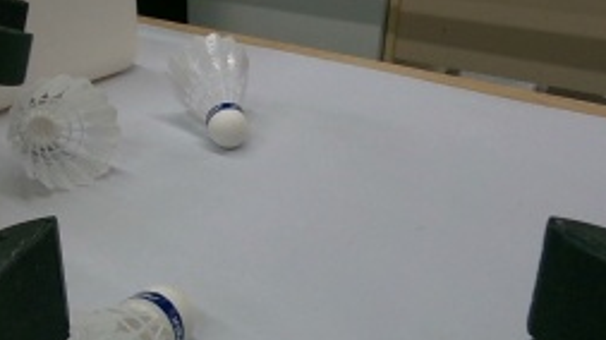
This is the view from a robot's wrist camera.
the white shuttlecock at (63, 125) width estimate - 0.06 metres.
camera range to the white shuttlecock at (63, 125) - 0.29 metres.
